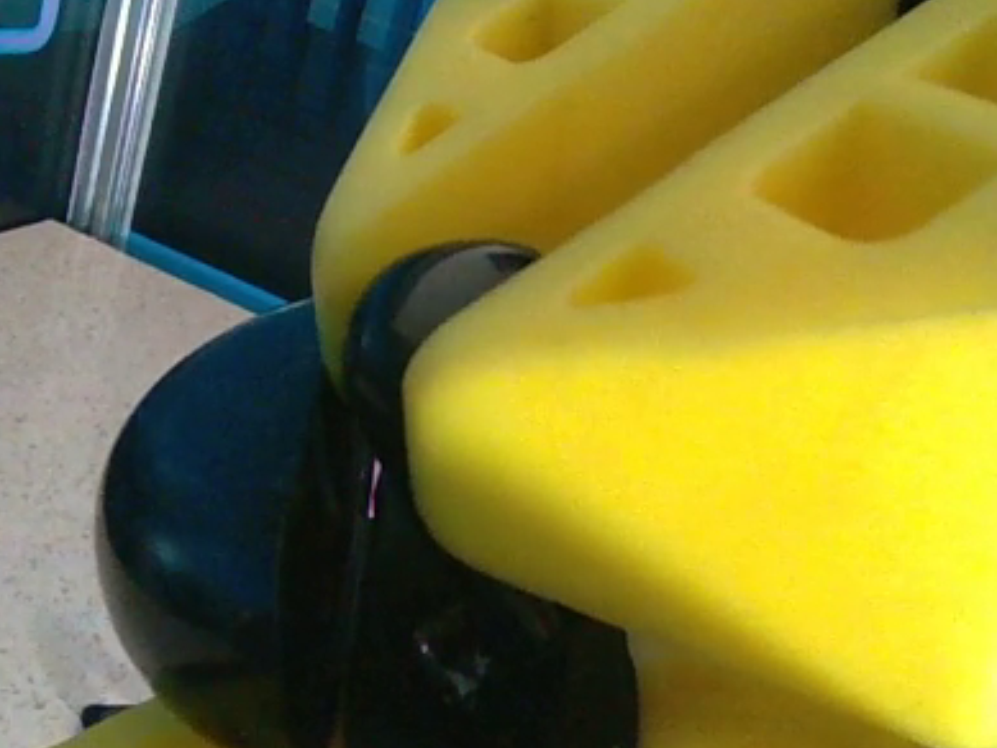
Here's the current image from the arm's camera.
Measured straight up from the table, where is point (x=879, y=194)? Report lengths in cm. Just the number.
32.5

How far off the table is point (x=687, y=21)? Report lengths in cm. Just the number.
33.0

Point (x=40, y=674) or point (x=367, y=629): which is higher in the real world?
point (x=367, y=629)

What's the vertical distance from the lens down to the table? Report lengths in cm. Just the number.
33.3

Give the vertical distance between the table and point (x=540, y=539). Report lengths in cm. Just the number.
30.2

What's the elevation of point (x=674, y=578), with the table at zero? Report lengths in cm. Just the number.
30.4

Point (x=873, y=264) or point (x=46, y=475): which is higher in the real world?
point (x=873, y=264)

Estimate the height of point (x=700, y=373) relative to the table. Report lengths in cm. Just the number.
31.6

